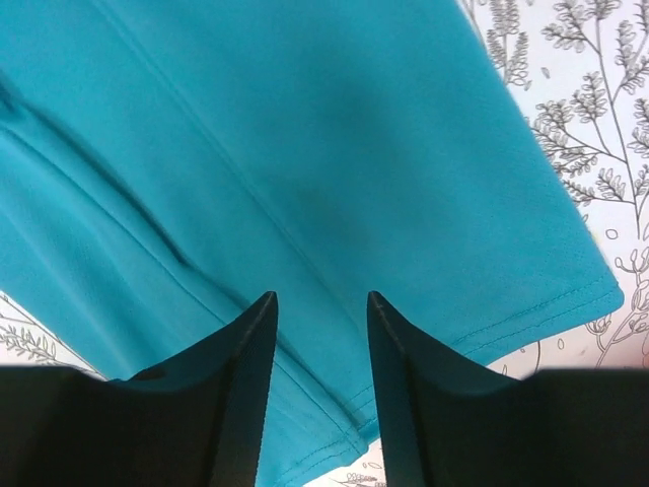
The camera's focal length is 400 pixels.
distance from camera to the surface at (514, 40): 154 mm.
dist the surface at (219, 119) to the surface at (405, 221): 91 mm.
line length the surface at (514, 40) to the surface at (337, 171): 86 mm.
